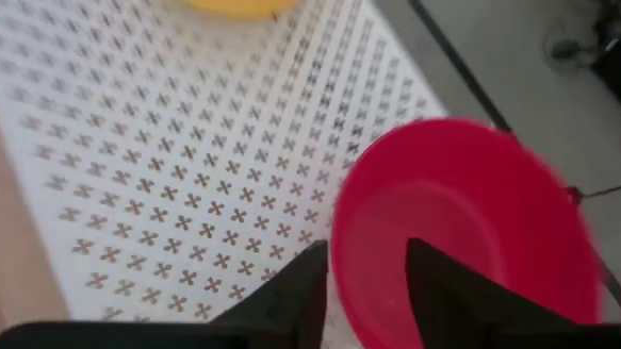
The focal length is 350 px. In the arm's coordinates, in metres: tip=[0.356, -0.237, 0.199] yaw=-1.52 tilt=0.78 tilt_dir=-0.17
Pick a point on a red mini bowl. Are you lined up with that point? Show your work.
Red mini bowl: at (401, 198)
Where the gripper would land if lowered straight down: (325, 282)
Error right in the image ≈ 0.036 m
Error up in the image ≈ 0.041 m
Image right, in the arm's axes = (cos(yaw), sin(yaw)) = (cos(-1.52), sin(-1.52)) = (0.051, -0.999)
Image up, in the arm's axes = (-sin(yaw), cos(yaw)) = (0.999, 0.051)
Move = error right * image right + error up * image up = 0.036 * (0.051, -0.999) + 0.041 * (0.999, 0.051) = (0.043, -0.034) m
Target = tip + move = (0.356, -0.237) + (0.043, -0.034) = (0.399, -0.271) m
Distance to move = sqrt(0.043^2 + (-0.034)^2) = 0.055 m
Lined up (within 0.02 m)? 0.055 >= 0.02, so no
